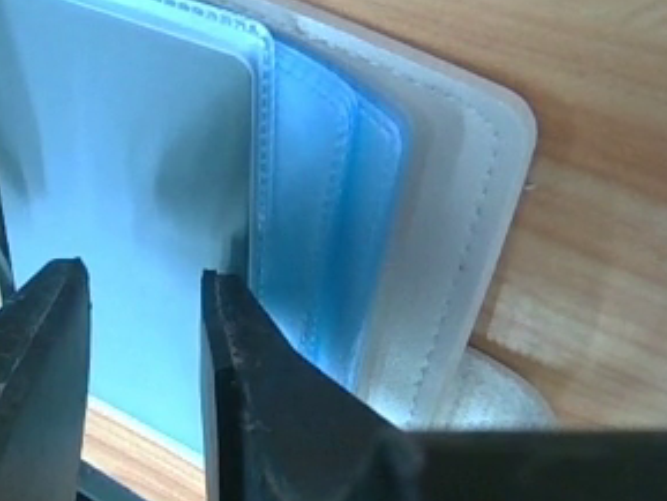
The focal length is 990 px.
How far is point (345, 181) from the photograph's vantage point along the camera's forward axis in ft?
0.418

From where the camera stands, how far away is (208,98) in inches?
5.13

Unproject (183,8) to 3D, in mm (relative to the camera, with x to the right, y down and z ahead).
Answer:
(-19, -31, 124)

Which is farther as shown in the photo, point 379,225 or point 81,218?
point 81,218

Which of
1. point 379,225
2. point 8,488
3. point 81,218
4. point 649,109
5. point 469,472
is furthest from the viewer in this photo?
point 81,218

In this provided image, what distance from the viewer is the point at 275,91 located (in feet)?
0.408

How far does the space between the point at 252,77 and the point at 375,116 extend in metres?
0.017

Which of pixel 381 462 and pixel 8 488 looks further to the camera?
pixel 8 488

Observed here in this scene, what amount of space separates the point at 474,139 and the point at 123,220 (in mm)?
63

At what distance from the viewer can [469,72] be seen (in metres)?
0.115

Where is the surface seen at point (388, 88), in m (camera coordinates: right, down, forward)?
(0.006, -0.019, 0.118)

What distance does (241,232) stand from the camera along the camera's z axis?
0.466ft

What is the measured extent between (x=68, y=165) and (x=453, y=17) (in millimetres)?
69

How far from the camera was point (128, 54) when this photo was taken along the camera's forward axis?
132 mm

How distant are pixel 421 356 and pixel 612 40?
0.176ft

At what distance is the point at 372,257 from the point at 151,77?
0.127ft

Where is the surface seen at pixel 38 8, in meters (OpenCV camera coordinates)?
(-0.042, -0.035, 0.135)

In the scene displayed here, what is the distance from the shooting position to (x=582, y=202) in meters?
0.118

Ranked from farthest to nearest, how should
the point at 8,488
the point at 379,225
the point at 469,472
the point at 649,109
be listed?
the point at 379,225
the point at 649,109
the point at 8,488
the point at 469,472

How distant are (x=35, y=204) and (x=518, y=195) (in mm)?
83

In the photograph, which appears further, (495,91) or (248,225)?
(248,225)

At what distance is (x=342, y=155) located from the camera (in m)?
0.125

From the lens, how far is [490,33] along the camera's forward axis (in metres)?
0.111
